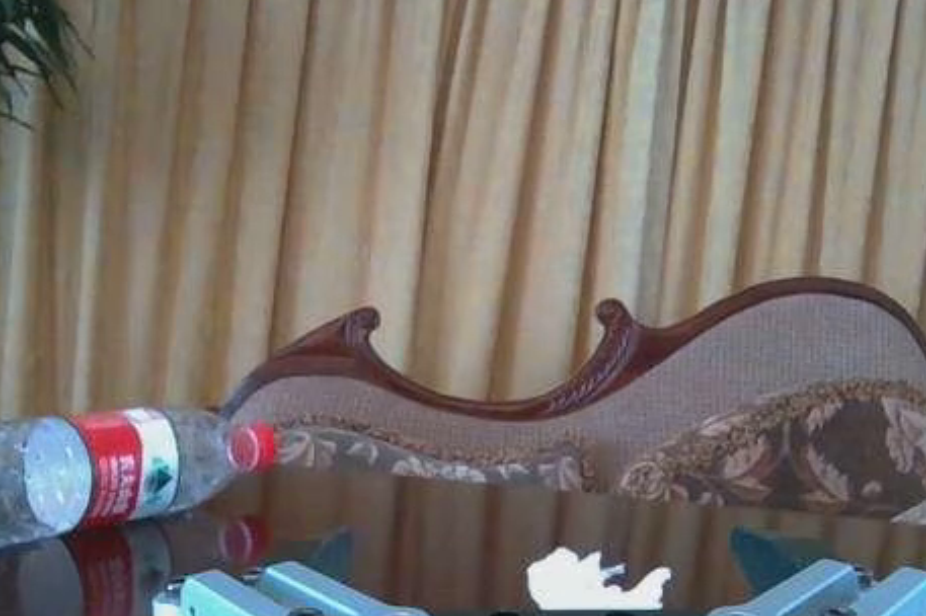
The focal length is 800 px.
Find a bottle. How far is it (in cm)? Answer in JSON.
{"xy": [7, 483], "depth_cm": 38.6}
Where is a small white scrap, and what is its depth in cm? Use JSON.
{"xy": [566, 580], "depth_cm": 37.8}
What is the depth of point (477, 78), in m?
2.307
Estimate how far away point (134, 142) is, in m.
2.221
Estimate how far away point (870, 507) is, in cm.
155.1
